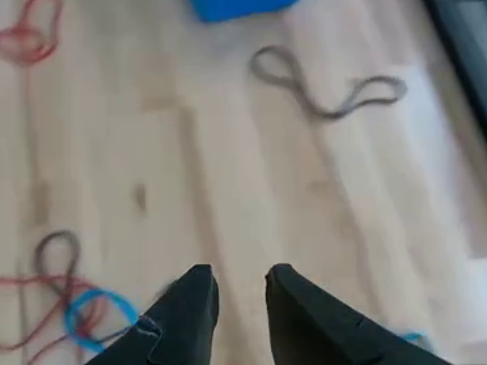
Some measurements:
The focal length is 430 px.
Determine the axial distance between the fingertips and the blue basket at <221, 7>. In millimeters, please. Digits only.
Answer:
276
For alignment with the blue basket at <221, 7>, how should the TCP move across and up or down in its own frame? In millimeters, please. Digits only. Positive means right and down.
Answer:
[1, -90]
